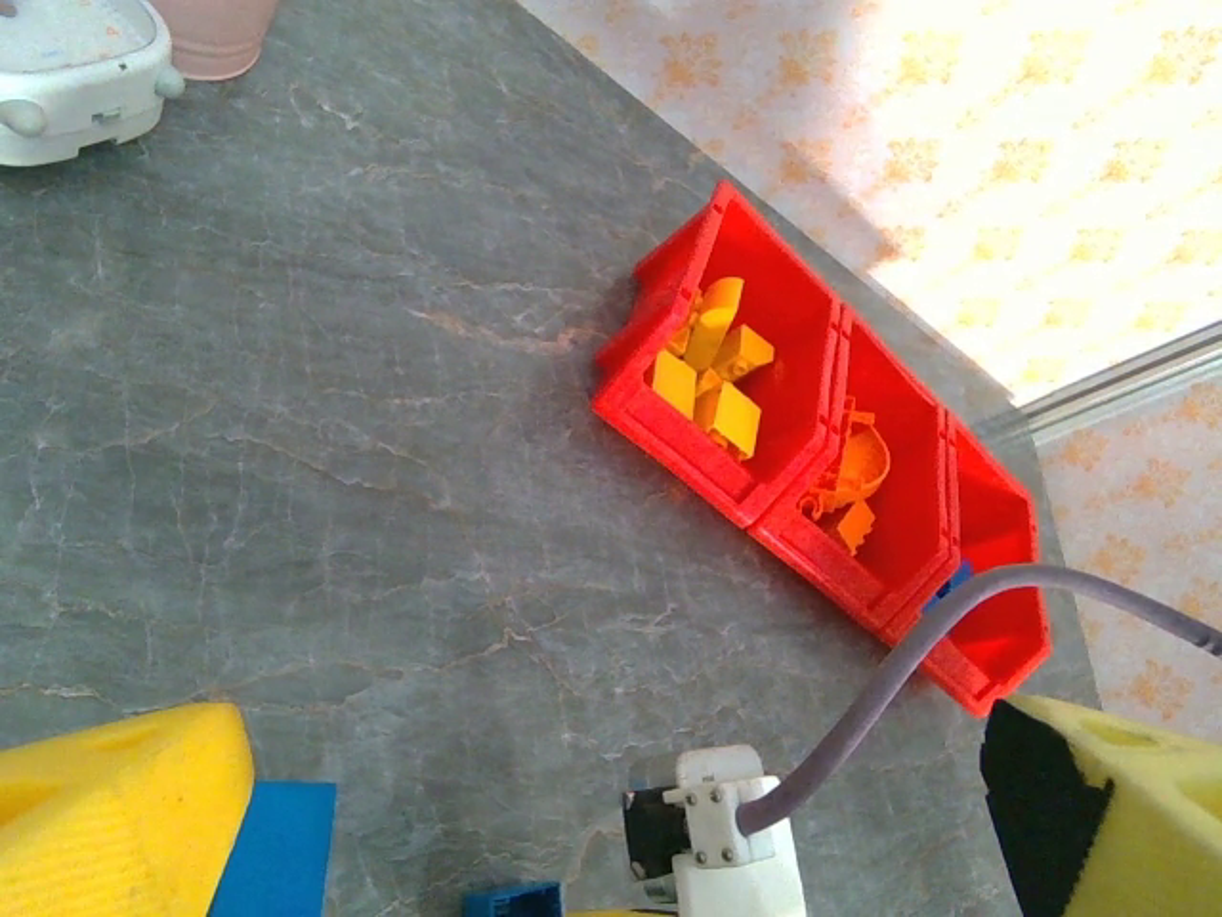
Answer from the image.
> Let's figure out how wide the yellow brick located at (728, 415) is.
[A] 2.6 centimetres
[B] 3.9 centimetres
B
> camera to the white clock distance pls
[A] 47.3 centimetres
[B] 26.6 centimetres
[C] 150.1 centimetres
[D] 84.3 centimetres
B
> What's the depth of the yellow brick located at (728, 415) in this frame?
[A] 9.8 centimetres
[B] 20.6 centimetres
[C] 43.1 centimetres
C
> What's the 3D distance the white clock located at (86, 75) to the yellow brick located at (728, 415)?
[A] 32.5 centimetres
[B] 15.1 centimetres
A
